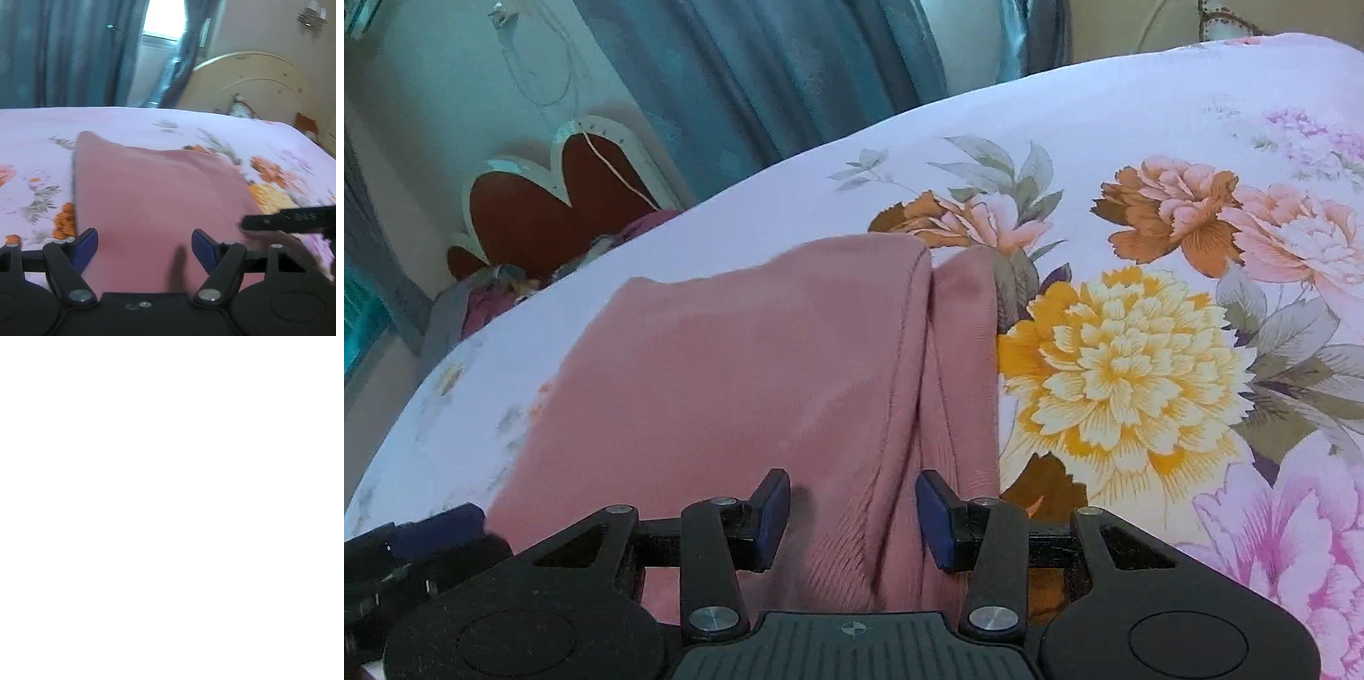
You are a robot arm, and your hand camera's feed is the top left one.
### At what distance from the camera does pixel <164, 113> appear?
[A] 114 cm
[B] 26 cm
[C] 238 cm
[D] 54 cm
D

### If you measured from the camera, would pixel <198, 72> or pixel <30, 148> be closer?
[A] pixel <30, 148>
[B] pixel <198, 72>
A

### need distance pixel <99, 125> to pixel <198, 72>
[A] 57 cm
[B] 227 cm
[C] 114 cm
C

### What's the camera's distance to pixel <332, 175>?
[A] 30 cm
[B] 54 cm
B

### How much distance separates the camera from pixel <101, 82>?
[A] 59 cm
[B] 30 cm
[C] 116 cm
C

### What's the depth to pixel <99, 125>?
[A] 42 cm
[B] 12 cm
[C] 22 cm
A

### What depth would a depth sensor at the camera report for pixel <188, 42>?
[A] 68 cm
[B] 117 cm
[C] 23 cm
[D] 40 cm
B

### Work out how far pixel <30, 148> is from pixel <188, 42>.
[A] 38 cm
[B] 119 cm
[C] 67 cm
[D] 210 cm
B

